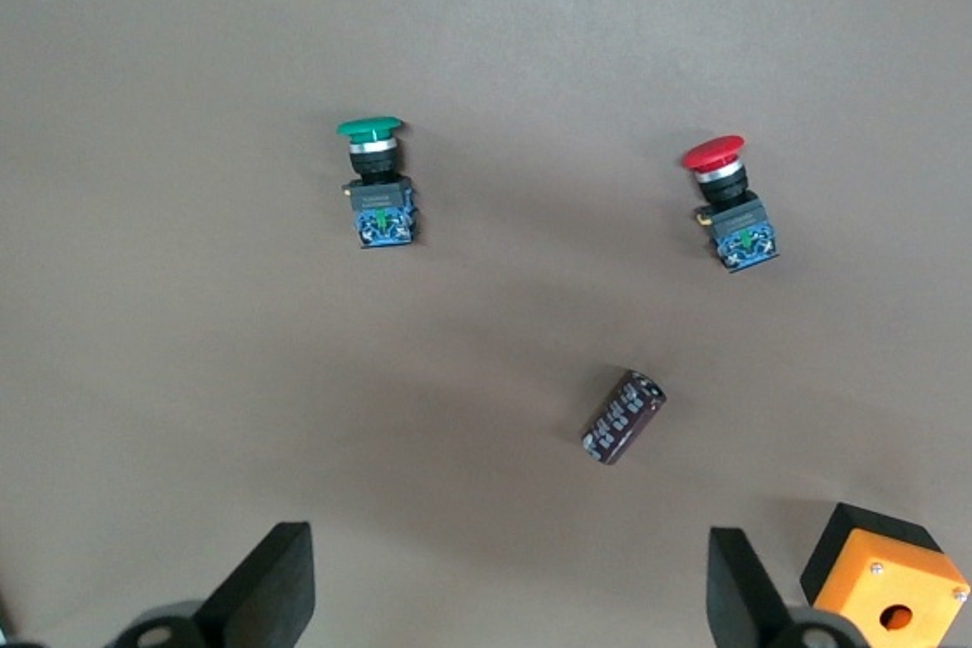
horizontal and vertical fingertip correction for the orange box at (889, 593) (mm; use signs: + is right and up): (229, -166)
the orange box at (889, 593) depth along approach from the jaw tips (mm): 258
